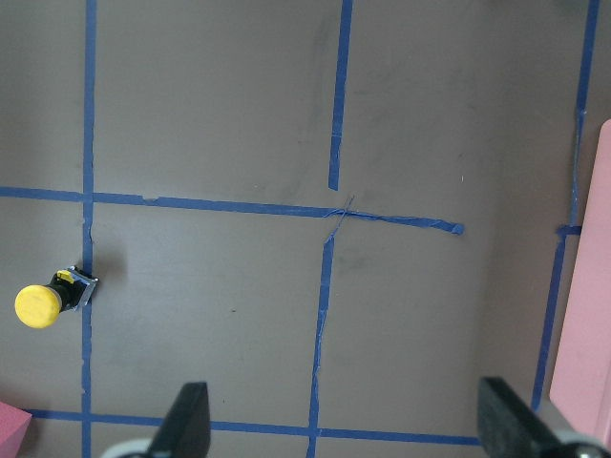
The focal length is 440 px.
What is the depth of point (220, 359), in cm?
46.4
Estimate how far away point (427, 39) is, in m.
0.422
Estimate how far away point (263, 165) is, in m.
0.437
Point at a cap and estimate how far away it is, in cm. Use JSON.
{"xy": [36, 302], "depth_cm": 37.9}
